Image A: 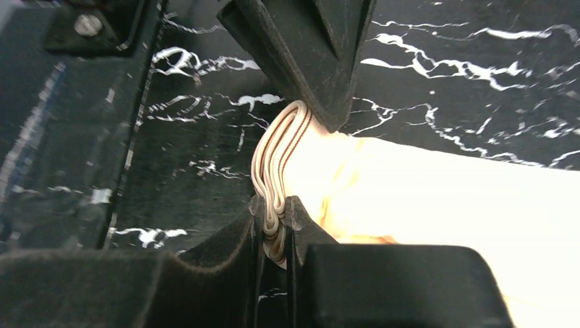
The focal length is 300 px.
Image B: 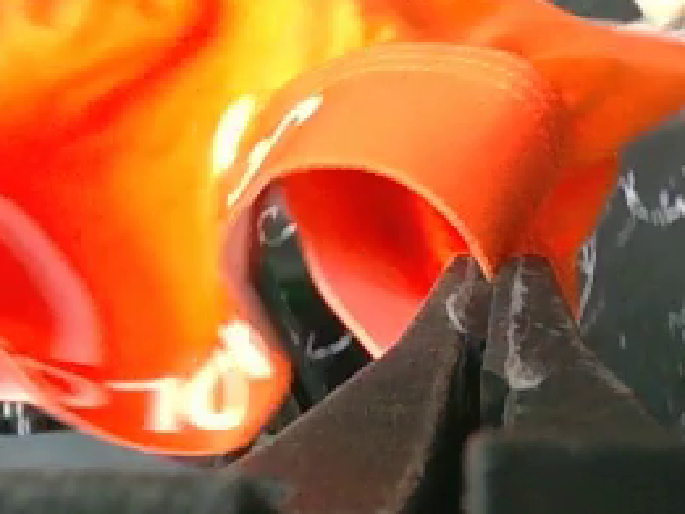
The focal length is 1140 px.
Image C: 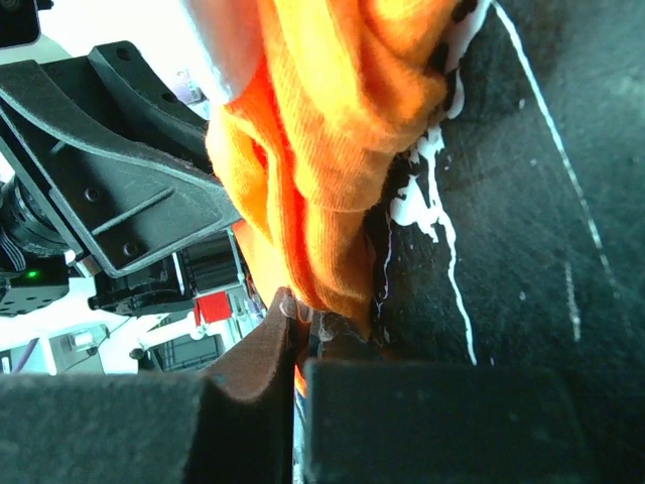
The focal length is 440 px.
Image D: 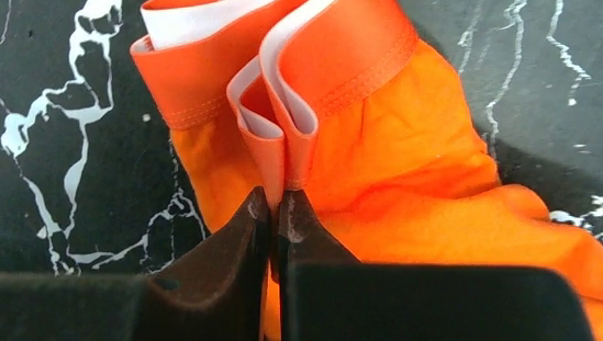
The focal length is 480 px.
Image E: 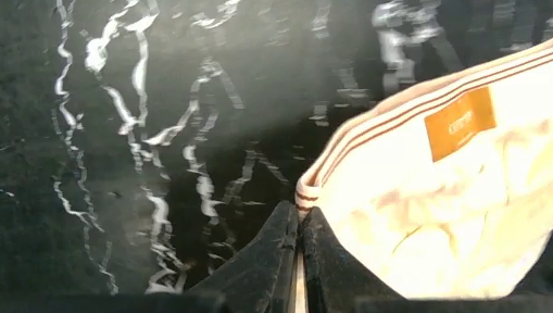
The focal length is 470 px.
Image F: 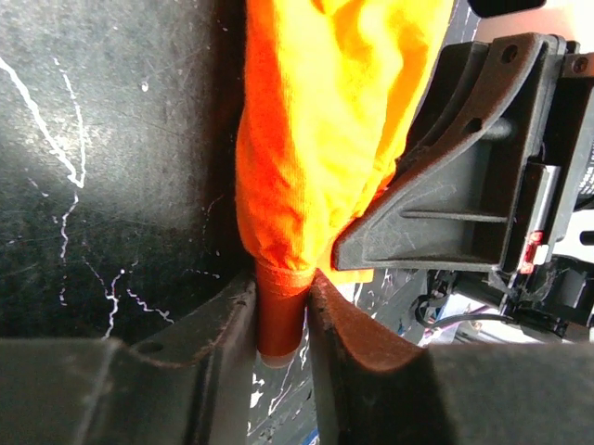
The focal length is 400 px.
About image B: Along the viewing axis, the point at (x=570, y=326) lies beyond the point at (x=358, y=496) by 39 mm.
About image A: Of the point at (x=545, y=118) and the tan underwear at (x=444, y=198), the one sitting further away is the point at (x=545, y=118).
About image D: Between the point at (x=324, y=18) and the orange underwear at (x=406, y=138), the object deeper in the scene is the orange underwear at (x=406, y=138).
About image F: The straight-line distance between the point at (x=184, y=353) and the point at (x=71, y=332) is 44 mm.
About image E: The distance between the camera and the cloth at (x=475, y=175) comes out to 246 mm.
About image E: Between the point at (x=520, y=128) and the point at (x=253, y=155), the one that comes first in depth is the point at (x=520, y=128).
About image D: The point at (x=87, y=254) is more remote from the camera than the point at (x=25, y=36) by 51 mm.
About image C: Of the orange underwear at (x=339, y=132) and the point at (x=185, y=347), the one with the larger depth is the point at (x=185, y=347).
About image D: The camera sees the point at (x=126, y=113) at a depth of 181 mm.
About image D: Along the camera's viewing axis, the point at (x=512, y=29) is 151 mm out.
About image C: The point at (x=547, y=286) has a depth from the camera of 55 mm.
